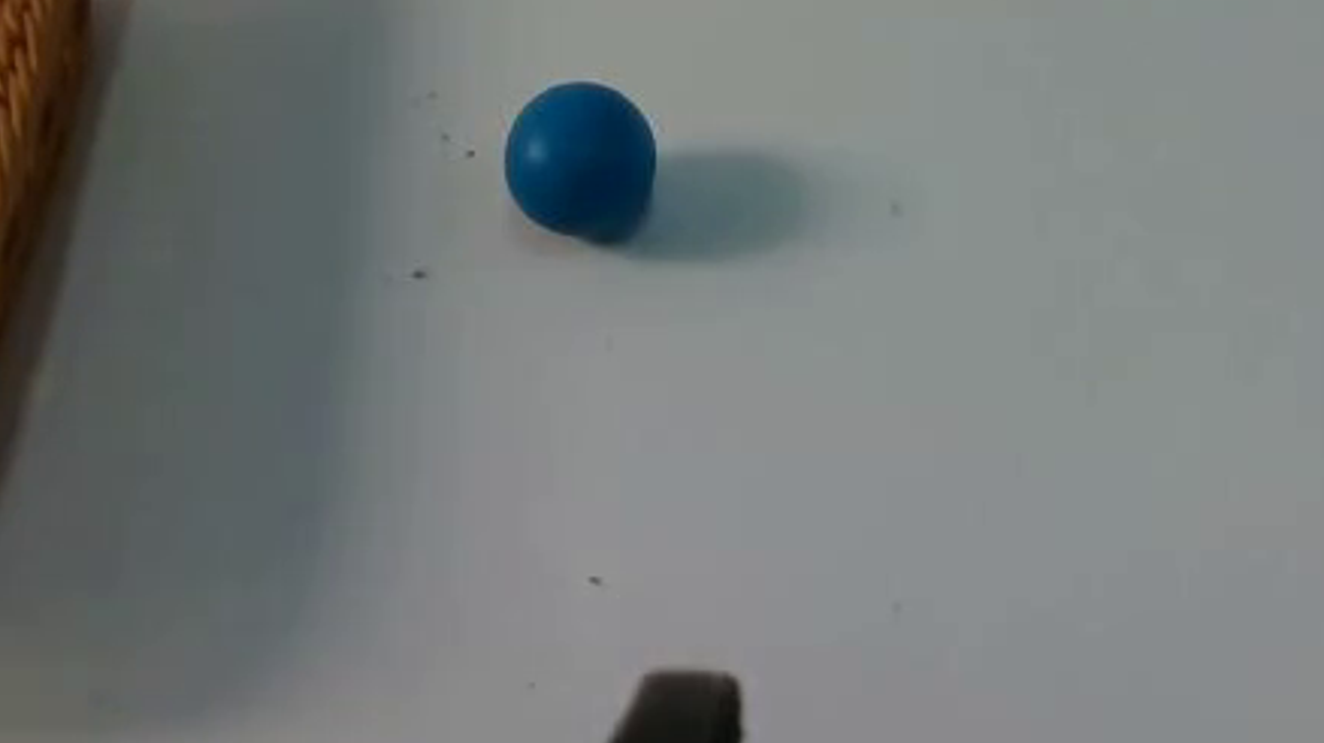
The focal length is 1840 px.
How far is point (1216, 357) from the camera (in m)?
0.461
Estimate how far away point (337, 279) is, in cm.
51.0
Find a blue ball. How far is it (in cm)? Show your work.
Pixel: (581, 155)
Endpoints: (565, 233), (595, 85)
Size in pixels = √((595 − 565)² + (233 − 85)²) = 151 px
Actual size ≈ 4.0 cm
Depth = focal length × actual size ÷ size in pixels = 1840 × 4.0 ÷ 151 = 48.7 cm
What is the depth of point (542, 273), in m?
0.505
